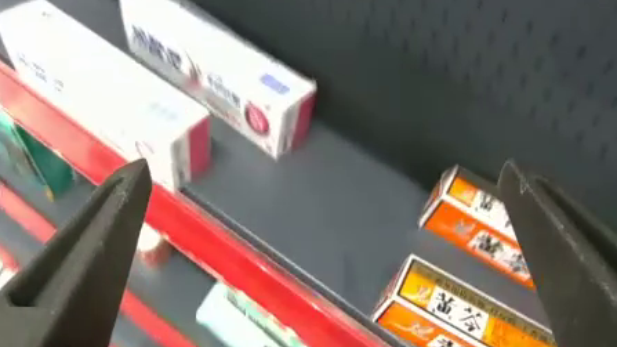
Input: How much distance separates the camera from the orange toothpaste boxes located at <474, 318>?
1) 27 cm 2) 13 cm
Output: 1)
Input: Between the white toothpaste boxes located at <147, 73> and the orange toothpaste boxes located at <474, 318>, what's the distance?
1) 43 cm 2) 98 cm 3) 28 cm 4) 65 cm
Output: 3)
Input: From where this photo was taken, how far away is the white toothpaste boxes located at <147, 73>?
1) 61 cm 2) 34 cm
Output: 2)
